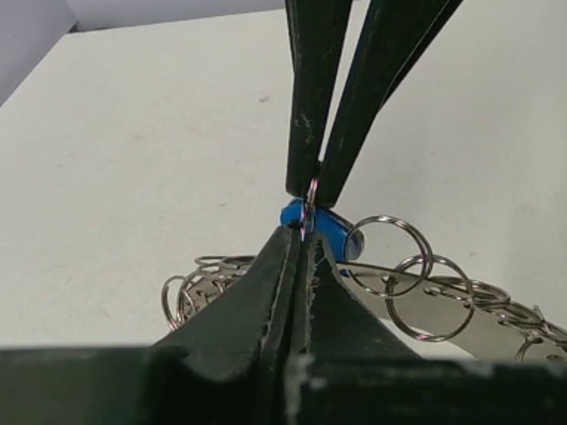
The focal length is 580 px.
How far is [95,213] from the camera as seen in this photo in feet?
1.863

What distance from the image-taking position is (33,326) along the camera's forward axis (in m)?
0.495

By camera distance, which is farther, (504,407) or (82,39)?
(82,39)

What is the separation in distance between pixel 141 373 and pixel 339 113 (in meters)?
0.109

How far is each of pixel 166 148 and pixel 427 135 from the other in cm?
26.5

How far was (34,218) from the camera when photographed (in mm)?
589

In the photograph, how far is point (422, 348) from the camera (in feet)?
1.240

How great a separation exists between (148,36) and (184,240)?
386 millimetres

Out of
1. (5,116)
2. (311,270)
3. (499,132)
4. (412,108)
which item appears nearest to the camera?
(311,270)

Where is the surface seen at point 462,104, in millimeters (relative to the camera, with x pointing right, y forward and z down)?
(164, 520, -99)

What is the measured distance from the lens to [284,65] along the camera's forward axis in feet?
2.106

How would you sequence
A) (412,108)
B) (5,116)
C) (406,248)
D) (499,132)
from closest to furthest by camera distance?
(406,248), (499,132), (412,108), (5,116)

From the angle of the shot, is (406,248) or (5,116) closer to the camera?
(406,248)

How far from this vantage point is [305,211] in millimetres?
153

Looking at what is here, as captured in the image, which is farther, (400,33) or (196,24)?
(196,24)

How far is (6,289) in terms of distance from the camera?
0.535m

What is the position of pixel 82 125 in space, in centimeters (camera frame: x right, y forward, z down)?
(-23.1, 68.0, -10.1)

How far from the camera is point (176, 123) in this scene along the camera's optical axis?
2.064ft

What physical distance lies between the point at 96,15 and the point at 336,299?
90.8 centimetres

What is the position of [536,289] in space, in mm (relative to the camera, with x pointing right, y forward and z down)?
(170, 383, 52)

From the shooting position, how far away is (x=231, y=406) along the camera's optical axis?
0.047 metres

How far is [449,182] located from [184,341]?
1.356 feet

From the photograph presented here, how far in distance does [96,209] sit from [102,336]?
0.492 ft
